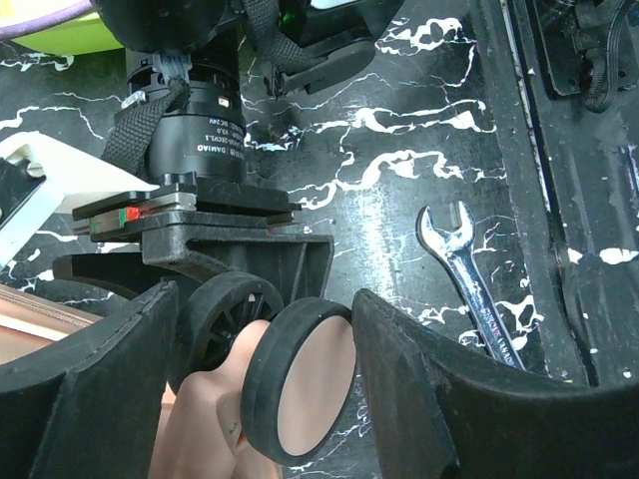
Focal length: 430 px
Operator: How much farther from the camera is the spot at x=318, y=64 than the spot at x=209, y=34?
Robot: The gap is 0.039 m.
Operator: How far does the camera sit from the spot at x=487, y=358?
Robot: The spot at x=487, y=358 sits about 0.089 m away.
Operator: Checking: how far is the spot at x=162, y=326 from my camera right now?
Robot: 0.124 m, roughly.
Operator: I'm wondering how far the spot at x=318, y=64 is from the spot at x=296, y=185.
Robot: Around 0.139 m.
Operator: Range to the spot at x=327, y=215?
Robot: About 0.340 m from the camera.
